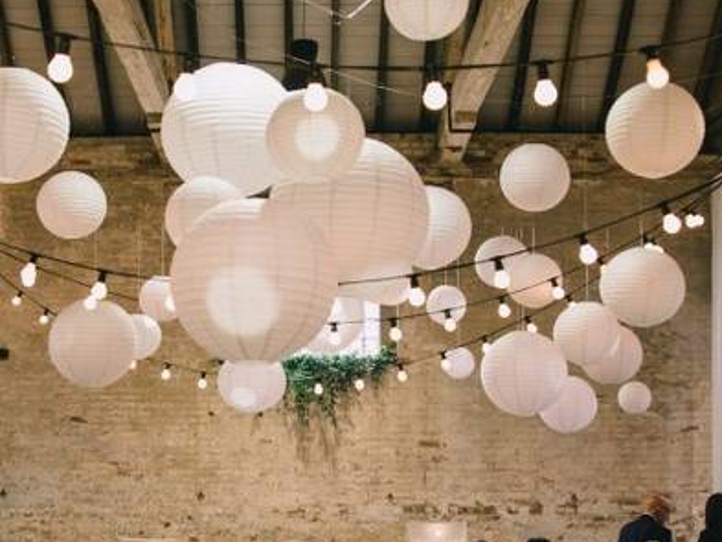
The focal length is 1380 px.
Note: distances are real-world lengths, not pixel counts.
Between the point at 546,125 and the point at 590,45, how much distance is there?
4.06 ft

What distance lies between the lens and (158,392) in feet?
41.1

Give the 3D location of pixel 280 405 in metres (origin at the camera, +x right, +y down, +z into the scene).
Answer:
(-0.74, 1.22, 12.48)

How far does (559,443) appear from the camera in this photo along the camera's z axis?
41.2 ft

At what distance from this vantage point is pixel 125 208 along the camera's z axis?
12802 millimetres

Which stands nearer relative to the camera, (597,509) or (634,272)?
(634,272)

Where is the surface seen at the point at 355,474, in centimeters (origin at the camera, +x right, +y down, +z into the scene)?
(-5, 186, 1249)

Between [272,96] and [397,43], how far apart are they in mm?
6247

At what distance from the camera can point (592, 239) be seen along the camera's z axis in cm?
1294

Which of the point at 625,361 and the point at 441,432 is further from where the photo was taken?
the point at 441,432

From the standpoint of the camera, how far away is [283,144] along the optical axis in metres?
5.22

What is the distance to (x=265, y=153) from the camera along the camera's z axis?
5753 millimetres

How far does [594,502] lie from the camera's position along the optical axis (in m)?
12.5

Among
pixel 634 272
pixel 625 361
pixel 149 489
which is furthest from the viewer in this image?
pixel 149 489

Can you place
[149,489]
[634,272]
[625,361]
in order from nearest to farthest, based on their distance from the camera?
[634,272]
[625,361]
[149,489]

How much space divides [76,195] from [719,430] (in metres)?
6.86

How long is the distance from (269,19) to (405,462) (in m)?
4.13

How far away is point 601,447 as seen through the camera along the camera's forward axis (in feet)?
41.3

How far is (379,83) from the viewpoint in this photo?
1245 cm

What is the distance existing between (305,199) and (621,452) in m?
7.87

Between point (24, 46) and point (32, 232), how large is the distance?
1863 millimetres

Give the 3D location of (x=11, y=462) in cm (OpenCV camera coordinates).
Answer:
(-322, 176, 1247)

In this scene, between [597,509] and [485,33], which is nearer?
[485,33]
